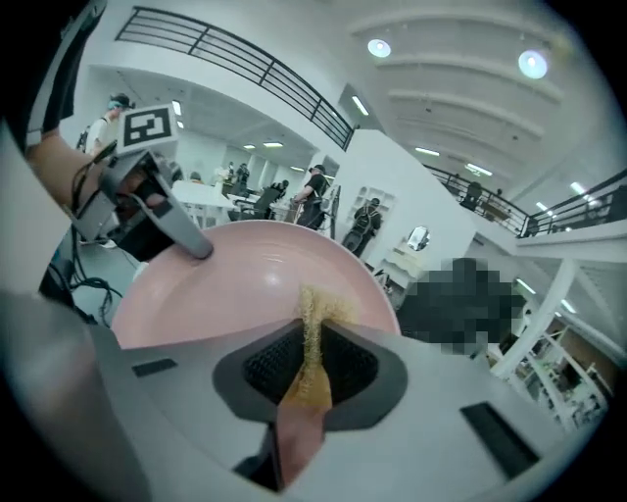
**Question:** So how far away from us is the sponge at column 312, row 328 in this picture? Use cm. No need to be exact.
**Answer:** 10cm

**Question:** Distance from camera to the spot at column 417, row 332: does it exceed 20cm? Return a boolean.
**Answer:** True

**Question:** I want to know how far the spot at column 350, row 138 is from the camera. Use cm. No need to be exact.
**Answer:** 401cm

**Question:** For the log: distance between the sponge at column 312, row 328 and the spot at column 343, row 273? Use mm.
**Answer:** 85mm

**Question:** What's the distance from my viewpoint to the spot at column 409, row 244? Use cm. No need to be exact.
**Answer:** 290cm

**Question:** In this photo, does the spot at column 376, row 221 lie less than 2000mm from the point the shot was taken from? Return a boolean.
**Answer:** False

